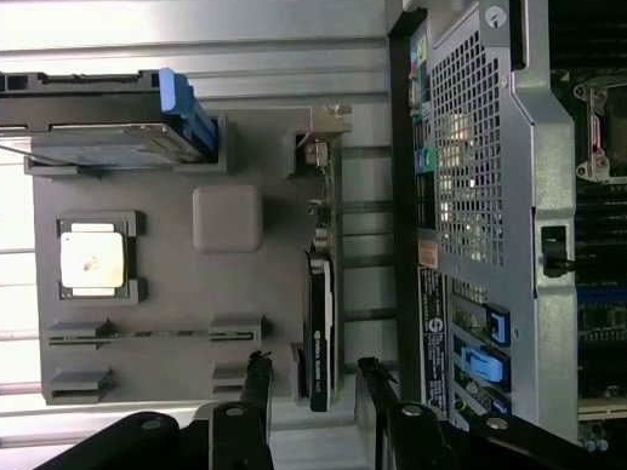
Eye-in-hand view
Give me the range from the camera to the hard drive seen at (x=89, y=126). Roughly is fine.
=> 18 cm
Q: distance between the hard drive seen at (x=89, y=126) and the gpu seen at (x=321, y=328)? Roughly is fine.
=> 16 cm
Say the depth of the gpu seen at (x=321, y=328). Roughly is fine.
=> 27 cm
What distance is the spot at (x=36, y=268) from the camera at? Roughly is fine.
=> 33 cm
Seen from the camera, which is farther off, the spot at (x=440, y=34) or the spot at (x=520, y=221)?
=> The spot at (x=440, y=34)
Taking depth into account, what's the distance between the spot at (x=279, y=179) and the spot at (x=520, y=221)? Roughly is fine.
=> 18 cm
